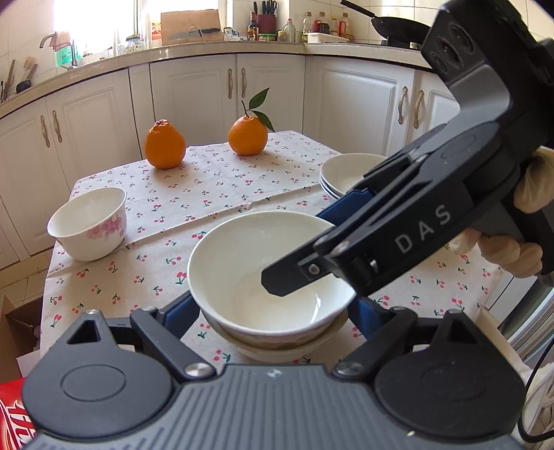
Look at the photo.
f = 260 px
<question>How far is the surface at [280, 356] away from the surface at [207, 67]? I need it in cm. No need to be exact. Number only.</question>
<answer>113</answer>
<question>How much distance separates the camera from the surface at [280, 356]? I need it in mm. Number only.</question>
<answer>121</answer>
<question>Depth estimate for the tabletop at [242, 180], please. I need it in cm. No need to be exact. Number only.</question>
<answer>42</answer>
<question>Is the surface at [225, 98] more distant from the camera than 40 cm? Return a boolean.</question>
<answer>true</answer>
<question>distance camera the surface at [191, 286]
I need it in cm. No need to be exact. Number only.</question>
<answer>13</answer>
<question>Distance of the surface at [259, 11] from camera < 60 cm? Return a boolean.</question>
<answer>false</answer>
